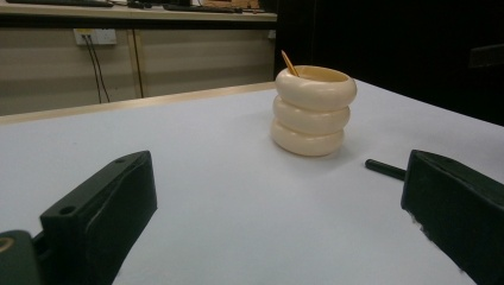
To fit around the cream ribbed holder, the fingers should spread 3.9 inches.
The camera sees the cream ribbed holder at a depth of 11.6 inches.
